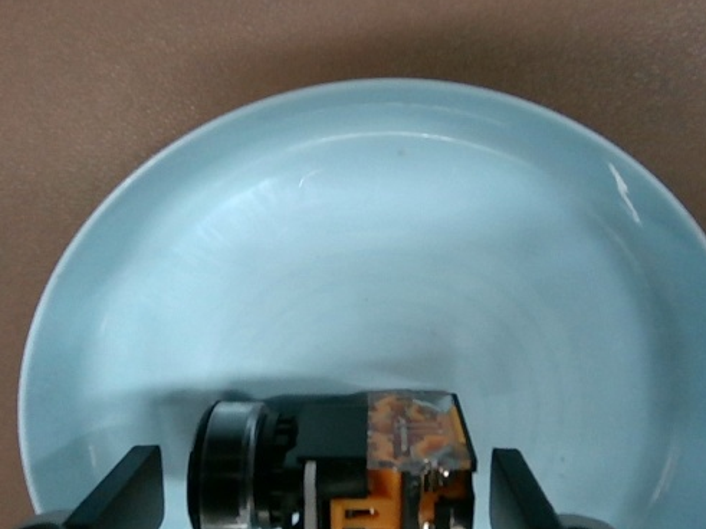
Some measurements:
What's the distance from my viewpoint to the spot at pixel column 164, row 390? (Unit: centimeters) Format: JSON
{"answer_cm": 15.2}

What's the distance from my viewpoint to the spot at pixel column 173, row 357? (Unit: centimeters) Format: JSON
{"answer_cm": 15.0}

What's the distance from my viewpoint to the orange switch at column 357, row 485? (Unit: centimeters) Format: JSON
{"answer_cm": 12.5}

What's the distance from my viewpoint to the pale blue plate at column 386, row 204? (Unit: centimeters) Format: JSON
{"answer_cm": 13.9}

